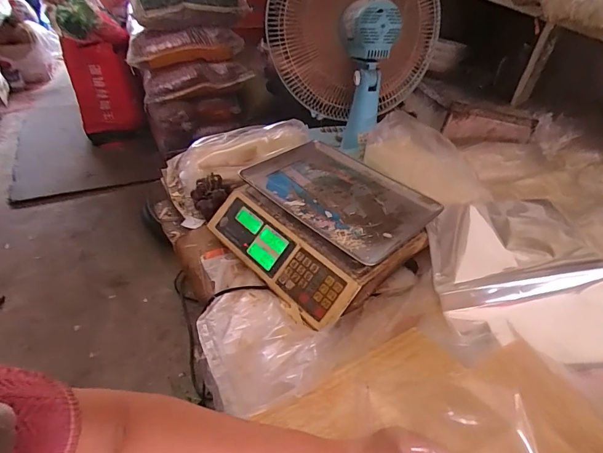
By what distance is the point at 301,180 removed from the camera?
0.75 metres

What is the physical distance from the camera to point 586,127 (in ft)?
3.81

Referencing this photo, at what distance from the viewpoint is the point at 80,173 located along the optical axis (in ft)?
6.08

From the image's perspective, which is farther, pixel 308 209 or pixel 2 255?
pixel 2 255

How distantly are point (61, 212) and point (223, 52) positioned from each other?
0.96 metres

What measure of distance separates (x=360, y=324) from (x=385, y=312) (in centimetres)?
5.3

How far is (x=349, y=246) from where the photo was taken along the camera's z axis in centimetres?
60.7

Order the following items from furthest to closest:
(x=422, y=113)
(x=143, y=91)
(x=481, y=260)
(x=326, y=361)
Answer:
1. (x=143, y=91)
2. (x=422, y=113)
3. (x=481, y=260)
4. (x=326, y=361)

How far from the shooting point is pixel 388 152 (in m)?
0.86

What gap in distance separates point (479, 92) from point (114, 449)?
1.56 m

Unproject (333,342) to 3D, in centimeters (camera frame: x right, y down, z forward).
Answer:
(4.8, 17.2, 55.4)

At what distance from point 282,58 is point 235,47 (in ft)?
2.06

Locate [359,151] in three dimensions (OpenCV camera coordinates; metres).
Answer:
(0.139, -0.180, 0.899)

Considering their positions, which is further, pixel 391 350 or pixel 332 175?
pixel 332 175

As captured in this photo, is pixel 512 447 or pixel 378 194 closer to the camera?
pixel 512 447

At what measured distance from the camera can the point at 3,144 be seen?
1922 millimetres

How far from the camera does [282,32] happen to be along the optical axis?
0.95m

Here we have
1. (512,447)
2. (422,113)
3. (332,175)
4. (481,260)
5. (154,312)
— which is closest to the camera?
(512,447)

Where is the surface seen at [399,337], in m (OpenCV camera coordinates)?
(0.148, 0.168, 0.566)

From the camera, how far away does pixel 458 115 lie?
91.8 centimetres

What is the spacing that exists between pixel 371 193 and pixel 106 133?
163.1 centimetres

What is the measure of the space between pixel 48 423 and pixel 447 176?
76.7cm

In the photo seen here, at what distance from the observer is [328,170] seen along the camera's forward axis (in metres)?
0.79
